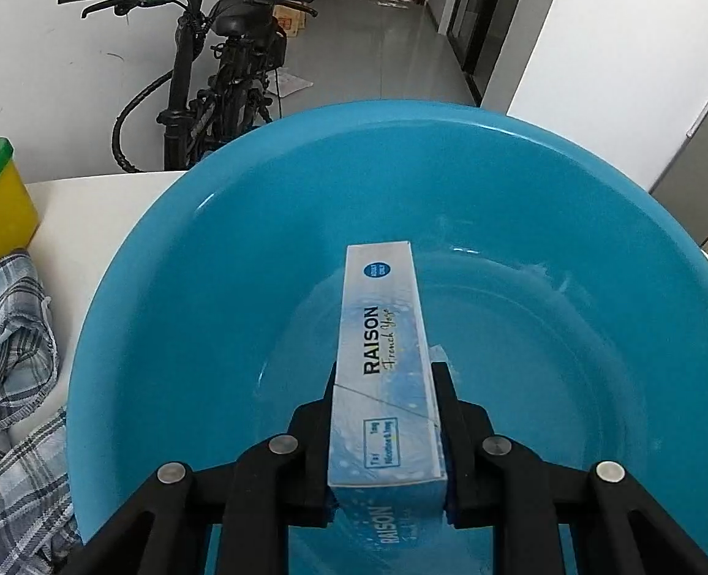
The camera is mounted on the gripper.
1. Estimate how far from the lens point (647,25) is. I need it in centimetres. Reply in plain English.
78.9 centimetres, roughly.
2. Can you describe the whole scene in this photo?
A black gripper holds a pale blue and white box with printed lettering over a large round blue basin. Plaid fabric and a yellow container with a green top are at the left edge. Behind the basin, a dark bicycle stands by a white wall, with a shiny grey floor beyond.
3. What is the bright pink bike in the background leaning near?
The bike in the background is black rather than pink, and it is near a white wall.
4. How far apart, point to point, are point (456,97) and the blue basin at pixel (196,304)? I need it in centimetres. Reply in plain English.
It's about 211.4 centimetres.
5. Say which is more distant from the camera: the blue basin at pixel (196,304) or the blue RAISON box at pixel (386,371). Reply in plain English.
I think the blue basin.
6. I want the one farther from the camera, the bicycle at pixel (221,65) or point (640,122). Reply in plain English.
Looks like point (640,122).
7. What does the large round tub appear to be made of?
Smooth plastic
